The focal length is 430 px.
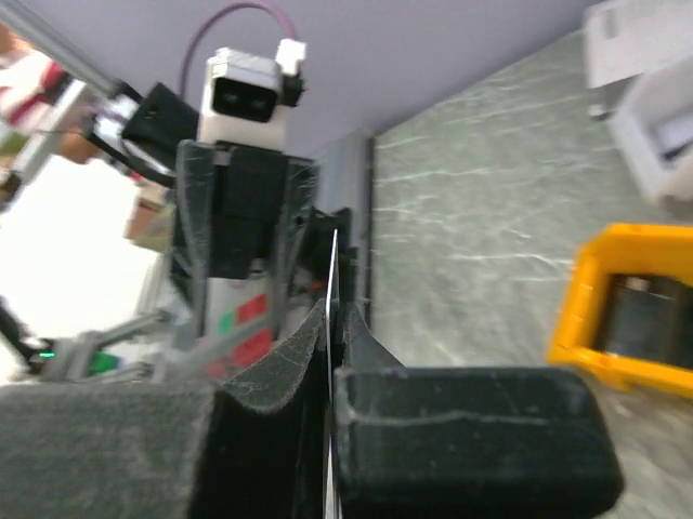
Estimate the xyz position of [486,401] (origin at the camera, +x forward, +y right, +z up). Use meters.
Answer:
(0.033, 0.010, -0.011)

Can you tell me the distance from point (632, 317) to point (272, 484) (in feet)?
1.339

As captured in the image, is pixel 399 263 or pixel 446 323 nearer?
pixel 446 323

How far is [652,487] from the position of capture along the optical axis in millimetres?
319

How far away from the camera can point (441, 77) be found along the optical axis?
0.715 m

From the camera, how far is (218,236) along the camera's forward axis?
11.83 inches

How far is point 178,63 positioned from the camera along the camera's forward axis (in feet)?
2.348

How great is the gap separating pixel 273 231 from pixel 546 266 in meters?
0.305

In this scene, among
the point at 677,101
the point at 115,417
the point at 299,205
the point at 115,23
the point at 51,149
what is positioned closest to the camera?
the point at 115,417

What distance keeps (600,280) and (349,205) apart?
413 millimetres

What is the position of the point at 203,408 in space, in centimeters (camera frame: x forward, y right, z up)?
(3.3, -1.2, -1.2)

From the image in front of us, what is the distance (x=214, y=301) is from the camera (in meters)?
0.849

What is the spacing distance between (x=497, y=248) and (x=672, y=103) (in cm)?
22.7

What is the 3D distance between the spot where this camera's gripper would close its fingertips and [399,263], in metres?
0.442

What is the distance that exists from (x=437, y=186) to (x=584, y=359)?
1.146ft

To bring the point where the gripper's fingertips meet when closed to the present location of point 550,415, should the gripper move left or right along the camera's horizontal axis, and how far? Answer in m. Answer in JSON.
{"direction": "right", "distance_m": 0.018}

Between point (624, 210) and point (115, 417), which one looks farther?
point (624, 210)

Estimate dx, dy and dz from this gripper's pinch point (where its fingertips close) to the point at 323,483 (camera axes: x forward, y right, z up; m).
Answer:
(-0.071, -0.003, -0.026)

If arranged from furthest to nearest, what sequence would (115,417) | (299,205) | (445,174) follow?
(445,174)
(299,205)
(115,417)

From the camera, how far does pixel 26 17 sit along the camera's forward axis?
65.0 cm

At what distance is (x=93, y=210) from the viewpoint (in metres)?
2.182

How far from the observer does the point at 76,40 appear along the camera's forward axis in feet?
2.269

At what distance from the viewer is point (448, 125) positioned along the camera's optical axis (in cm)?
66.7

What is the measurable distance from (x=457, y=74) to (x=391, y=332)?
453mm

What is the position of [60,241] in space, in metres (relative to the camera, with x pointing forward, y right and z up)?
(2.153, -1.505, 0.075)

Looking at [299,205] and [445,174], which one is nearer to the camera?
[299,205]

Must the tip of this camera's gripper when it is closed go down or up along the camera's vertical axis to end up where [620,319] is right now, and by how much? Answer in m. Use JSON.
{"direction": "down", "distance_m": 0.039}
